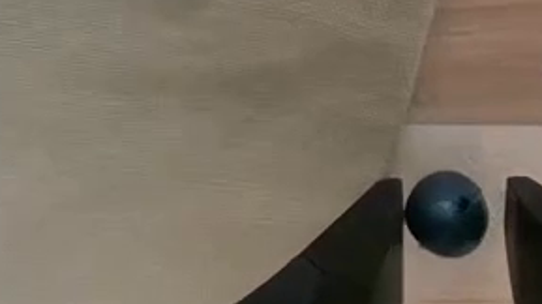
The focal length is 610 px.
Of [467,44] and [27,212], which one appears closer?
[467,44]

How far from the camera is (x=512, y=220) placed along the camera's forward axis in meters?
0.093

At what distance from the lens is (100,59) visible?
0.106 meters

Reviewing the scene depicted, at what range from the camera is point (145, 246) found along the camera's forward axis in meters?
0.130

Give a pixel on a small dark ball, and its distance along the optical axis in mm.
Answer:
(447, 212), 100 mm

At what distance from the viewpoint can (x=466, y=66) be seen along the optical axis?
97 mm

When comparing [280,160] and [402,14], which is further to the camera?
[280,160]

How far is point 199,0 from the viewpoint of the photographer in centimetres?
9.7

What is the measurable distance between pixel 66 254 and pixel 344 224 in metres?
0.070

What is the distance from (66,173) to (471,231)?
0.242ft

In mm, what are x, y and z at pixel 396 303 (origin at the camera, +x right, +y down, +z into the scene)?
(19, 22, 89)

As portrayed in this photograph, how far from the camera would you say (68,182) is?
0.404ft

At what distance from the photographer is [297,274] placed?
7.2 cm

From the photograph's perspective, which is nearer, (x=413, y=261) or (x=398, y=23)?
(x=398, y=23)

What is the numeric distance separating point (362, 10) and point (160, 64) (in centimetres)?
3.5

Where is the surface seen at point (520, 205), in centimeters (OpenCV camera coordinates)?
(3.8, 0.8, 8.8)

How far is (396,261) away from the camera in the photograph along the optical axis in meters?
0.086

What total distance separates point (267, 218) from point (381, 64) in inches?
1.61
